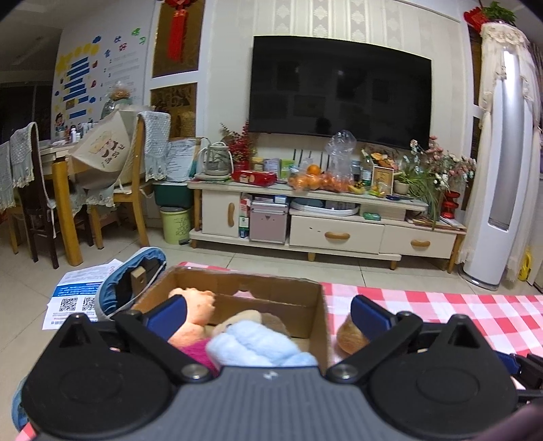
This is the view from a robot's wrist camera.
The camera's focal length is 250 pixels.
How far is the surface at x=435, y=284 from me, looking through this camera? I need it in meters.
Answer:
The distance from the camera to the surface at x=435, y=284 is 1.22 meters.
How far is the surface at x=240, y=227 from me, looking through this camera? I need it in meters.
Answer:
The distance from the camera to the surface at x=240, y=227 is 1.44 meters.
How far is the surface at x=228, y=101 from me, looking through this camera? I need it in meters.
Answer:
The distance from the camera to the surface at x=228, y=101 is 1.45 meters.
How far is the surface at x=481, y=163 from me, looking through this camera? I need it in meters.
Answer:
The distance from the camera to the surface at x=481, y=163 is 1.08 meters.
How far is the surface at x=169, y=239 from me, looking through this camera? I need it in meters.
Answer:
The distance from the camera to the surface at x=169, y=239 is 1.57 meters.
